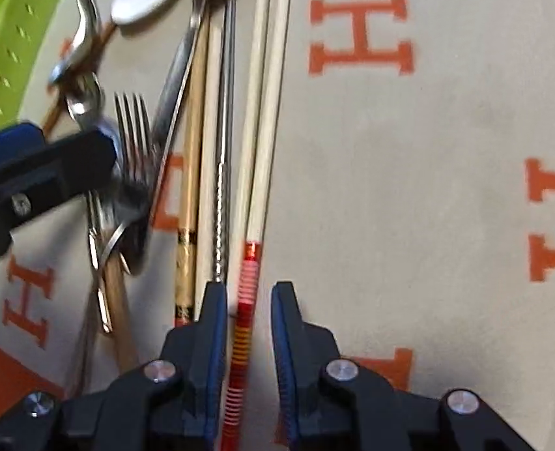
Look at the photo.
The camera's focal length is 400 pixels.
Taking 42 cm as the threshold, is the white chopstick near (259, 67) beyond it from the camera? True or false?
false
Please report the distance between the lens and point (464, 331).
12.5 cm
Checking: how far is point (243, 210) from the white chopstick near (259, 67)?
6.7 cm
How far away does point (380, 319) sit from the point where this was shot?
13.5 cm
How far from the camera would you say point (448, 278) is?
13.1 cm
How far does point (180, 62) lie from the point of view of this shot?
18.1 cm
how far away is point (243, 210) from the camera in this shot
16.0 cm
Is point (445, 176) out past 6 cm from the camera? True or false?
true
